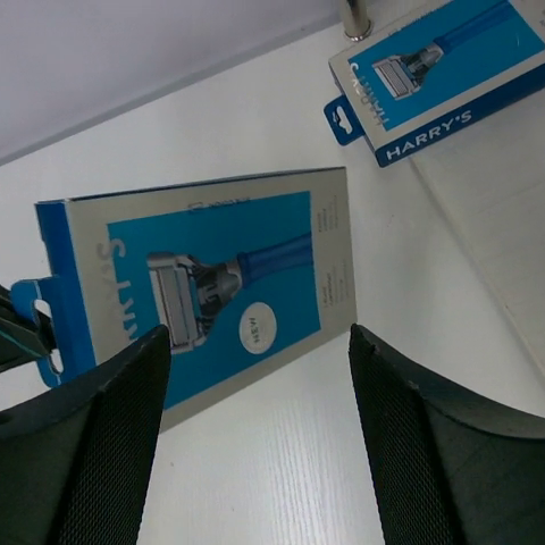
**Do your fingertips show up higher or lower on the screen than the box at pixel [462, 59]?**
Lower

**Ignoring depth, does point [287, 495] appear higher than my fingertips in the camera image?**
No

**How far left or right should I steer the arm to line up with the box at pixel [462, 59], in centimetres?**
Right 16.7 centimetres

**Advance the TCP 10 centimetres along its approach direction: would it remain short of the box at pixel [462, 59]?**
Yes

